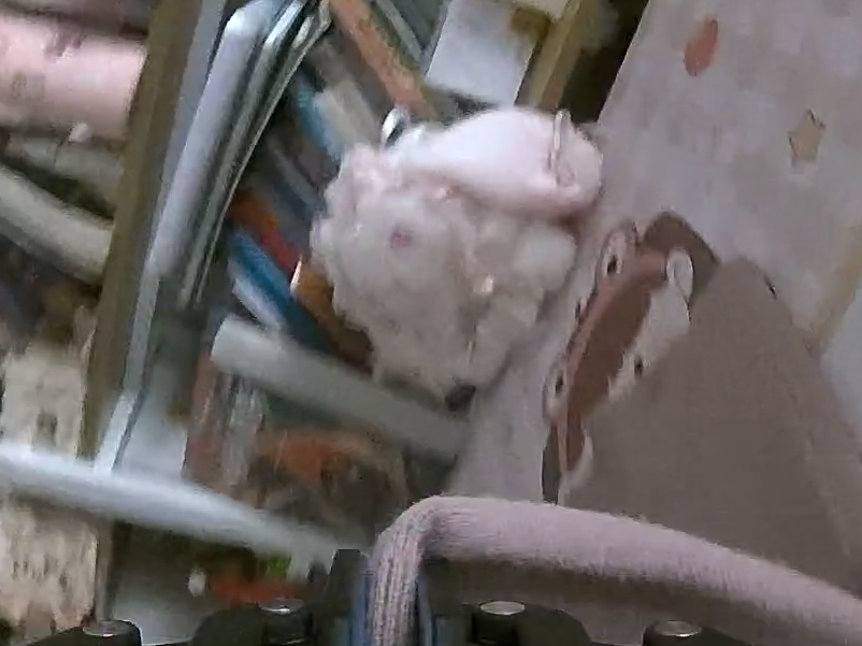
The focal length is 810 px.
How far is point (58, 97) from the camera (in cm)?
54.9
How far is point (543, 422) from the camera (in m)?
0.536
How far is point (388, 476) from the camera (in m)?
0.700
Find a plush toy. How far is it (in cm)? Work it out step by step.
Location: (442, 238)
Edge pixels: (328, 192), (565, 278)
Span in pixels = √((565 − 328)² + (278 − 192)²) = 252 px
True span ≈ 17.6 cm
Depth = focal length × true span ÷ span in pixels = 810 × 17.6 ÷ 252 = 56.6 cm
